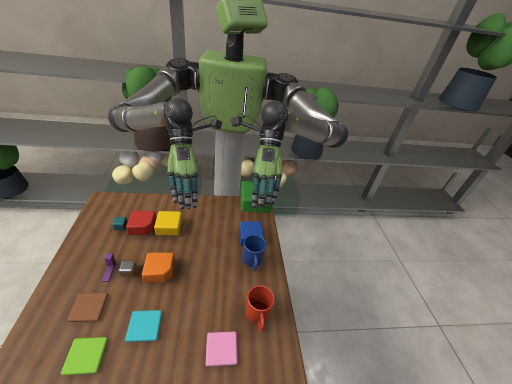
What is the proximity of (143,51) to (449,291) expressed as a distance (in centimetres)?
356.3

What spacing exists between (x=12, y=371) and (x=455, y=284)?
8.201 ft

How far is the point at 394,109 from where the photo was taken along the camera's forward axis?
11.630 ft

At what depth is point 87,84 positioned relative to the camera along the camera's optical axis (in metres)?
3.003

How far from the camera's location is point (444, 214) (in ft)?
8.604

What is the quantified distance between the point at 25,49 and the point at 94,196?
2766mm

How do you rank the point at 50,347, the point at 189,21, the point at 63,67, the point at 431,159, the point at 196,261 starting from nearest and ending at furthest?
the point at 50,347 < the point at 196,261 < the point at 63,67 < the point at 431,159 < the point at 189,21

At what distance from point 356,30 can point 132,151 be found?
8.806ft

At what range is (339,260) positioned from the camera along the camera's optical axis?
203.0cm

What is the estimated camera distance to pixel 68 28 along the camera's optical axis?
2651 millimetres

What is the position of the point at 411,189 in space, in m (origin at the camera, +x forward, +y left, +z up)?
(2.649, -1.557, 0.025)

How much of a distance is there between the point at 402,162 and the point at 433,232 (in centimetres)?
83.1

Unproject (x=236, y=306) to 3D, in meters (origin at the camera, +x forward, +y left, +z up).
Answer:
(0.837, 0.062, -0.362)

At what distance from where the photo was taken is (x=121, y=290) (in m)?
0.832

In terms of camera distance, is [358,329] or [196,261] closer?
[196,261]

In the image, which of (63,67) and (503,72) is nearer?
(63,67)

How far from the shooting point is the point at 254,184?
2.289 feet

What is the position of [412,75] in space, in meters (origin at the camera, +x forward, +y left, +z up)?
(3.269, -1.934, 1.439)

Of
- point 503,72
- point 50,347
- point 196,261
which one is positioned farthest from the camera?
point 503,72

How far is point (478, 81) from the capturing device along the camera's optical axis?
166.6 centimetres

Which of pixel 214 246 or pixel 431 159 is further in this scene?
pixel 431 159

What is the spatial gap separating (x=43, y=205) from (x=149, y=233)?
65.89 inches

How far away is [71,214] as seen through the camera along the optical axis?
6.764 ft
